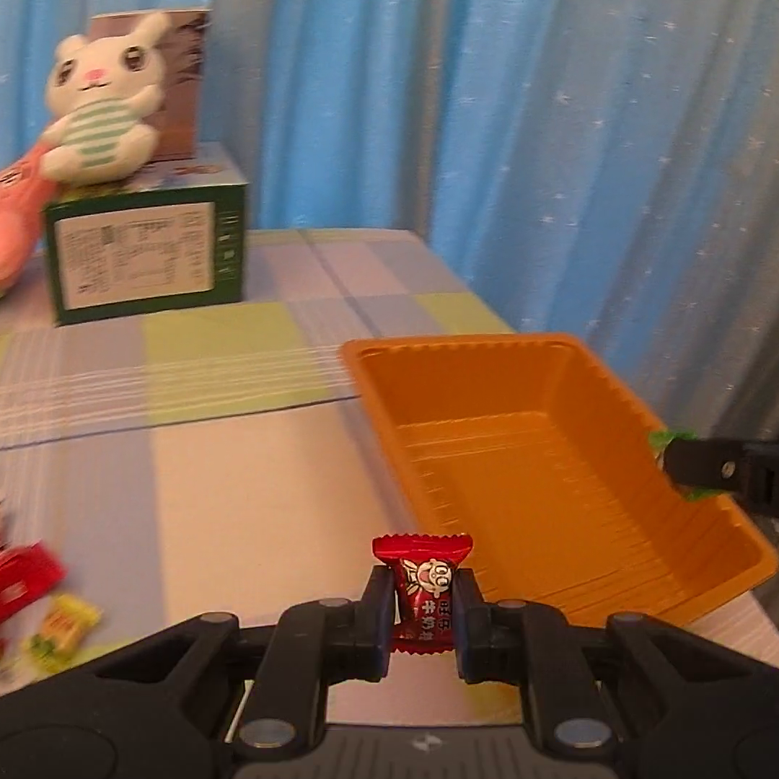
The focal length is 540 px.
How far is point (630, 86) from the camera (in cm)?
67.2
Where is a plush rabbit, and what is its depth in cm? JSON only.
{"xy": [102, 101], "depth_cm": 35.5}
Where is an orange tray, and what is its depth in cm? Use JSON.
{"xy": [715, 541], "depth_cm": 32.6}
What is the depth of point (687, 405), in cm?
109.8
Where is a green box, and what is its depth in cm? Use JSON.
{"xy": [145, 252], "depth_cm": 44.1}
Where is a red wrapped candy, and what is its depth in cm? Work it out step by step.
Pixel: (424, 595)
Edges: (422, 534), (422, 653)
Apparent size = 653 - 534 = 119 px
Physical size: about 3.4 cm
Distance from the camera = focal length * physical size / apparent size = 540 * 3.4 / 119 = 15.4 cm
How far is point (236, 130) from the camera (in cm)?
61.5
